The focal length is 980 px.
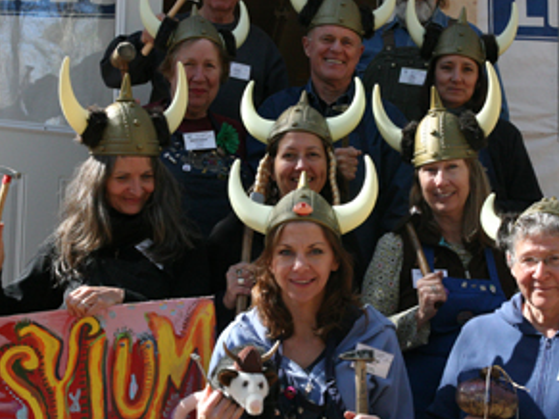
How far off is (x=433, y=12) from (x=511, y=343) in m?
2.32

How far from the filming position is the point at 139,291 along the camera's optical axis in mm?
3403

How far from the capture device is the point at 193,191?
13.3ft

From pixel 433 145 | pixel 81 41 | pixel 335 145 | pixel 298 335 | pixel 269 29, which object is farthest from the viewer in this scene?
pixel 269 29

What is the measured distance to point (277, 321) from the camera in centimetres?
281

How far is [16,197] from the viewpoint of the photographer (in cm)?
461

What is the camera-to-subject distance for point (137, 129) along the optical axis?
3.53 m

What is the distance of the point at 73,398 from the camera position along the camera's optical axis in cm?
328

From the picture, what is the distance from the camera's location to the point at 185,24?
428 centimetres

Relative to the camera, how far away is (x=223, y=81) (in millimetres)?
4297

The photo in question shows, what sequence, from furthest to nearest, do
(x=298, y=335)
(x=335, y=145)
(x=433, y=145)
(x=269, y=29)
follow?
(x=269, y=29), (x=335, y=145), (x=433, y=145), (x=298, y=335)

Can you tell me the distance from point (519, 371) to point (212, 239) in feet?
4.45

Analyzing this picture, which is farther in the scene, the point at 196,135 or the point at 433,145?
the point at 196,135

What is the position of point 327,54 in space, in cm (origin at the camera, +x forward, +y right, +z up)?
(430, 21, 68)

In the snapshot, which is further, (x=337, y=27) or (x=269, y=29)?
(x=269, y=29)

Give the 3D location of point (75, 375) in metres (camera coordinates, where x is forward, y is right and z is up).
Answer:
(3.28, -0.67, -0.55)

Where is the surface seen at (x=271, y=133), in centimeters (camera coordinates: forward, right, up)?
(364, -3, 28)

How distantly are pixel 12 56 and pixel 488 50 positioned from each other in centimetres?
224

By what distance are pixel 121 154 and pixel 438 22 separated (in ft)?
6.45

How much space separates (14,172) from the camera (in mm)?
4571

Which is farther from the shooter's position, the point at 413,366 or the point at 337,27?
the point at 337,27

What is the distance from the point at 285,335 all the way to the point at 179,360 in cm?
62

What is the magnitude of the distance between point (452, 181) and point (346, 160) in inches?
20.1
